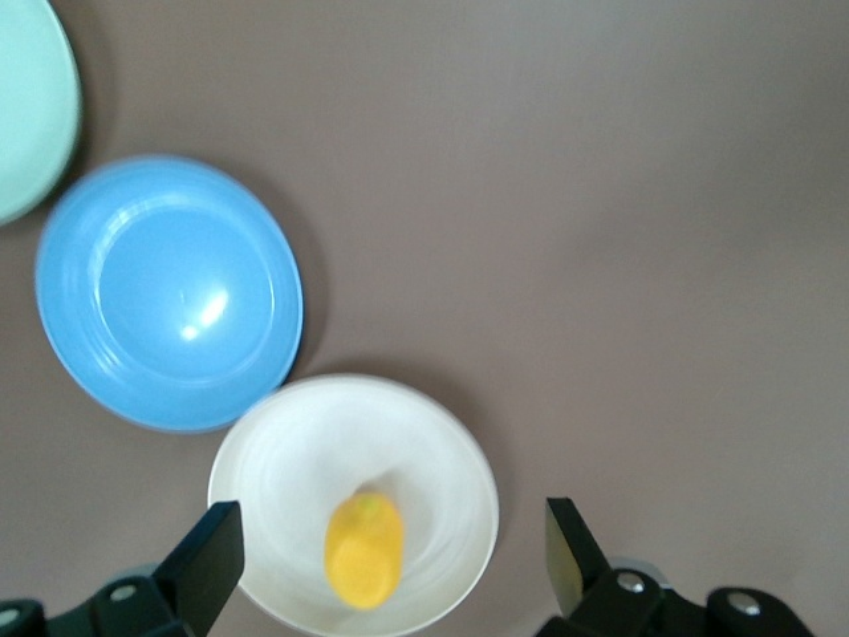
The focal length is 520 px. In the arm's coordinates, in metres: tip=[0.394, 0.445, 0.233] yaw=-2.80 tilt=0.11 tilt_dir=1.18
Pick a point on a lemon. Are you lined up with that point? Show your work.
Lemon: at (364, 540)
Spot straight below the gripper: (432, 341)
Offset right in the image ≈ -0.045 m
Offset up in the image ≈ -0.123 m
Image right, in the arm's axes = (cos(yaw), sin(yaw)) = (cos(-2.80), sin(-2.80)) = (-0.942, -0.335)
Image up, in the arm's axes = (-sin(yaw), cos(yaw)) = (0.335, -0.942)
Move = offset right * image right + offset up * image up = -0.045 * (-0.942, -0.335) + (-0.123) * (0.335, -0.942) = (0.001, 0.131) m
New position = tip + move = (0.394, 0.445) + (0.001, 0.131) = (0.395, 0.576) m
Length of the move = sqrt(0.001^2 + 0.131^2) = 0.131 m
Lined up (within 0.02 m)? 0.131 >= 0.02, so no
